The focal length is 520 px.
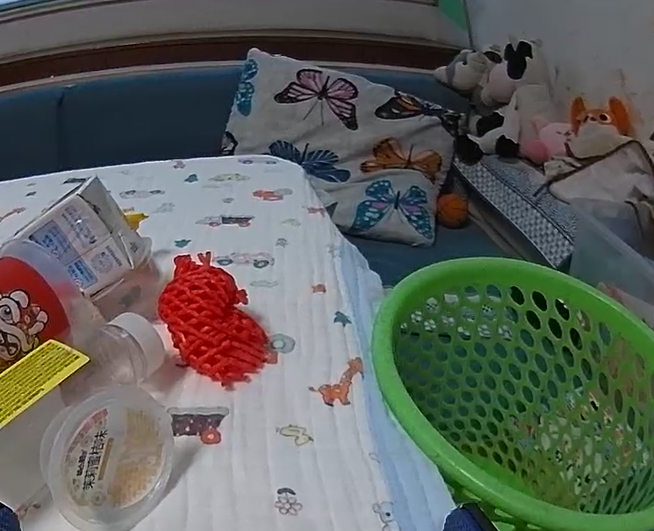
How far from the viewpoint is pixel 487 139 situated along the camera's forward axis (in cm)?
131.5

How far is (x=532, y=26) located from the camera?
1350mm

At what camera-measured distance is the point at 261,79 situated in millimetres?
1287

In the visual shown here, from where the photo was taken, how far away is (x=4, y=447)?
190 mm

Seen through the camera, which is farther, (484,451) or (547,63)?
(547,63)

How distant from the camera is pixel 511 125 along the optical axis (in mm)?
1266

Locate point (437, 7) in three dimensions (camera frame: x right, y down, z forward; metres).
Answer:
(0.506, -1.110, 2.011)

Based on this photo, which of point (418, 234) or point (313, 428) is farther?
point (418, 234)

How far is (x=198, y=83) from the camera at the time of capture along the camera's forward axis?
52.03 inches

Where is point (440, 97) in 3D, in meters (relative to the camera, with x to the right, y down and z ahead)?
(0.340, -0.491, 1.445)

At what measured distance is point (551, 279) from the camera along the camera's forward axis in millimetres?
445

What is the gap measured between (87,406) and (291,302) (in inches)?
8.31

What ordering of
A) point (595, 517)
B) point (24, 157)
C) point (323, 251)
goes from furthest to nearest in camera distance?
point (24, 157), point (323, 251), point (595, 517)

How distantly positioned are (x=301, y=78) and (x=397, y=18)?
98.9 centimetres

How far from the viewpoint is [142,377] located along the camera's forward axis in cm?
27.6

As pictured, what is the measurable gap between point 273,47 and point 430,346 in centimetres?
141.3

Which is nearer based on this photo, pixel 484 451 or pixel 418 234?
pixel 484 451

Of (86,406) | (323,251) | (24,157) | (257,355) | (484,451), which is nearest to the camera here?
(86,406)

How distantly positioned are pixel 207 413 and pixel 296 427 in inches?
2.05

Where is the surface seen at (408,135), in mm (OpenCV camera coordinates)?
(219, -343, 1333)

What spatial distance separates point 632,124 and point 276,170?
882 mm

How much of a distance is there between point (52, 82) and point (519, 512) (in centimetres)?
158.8

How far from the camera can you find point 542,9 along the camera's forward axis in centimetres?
129.0
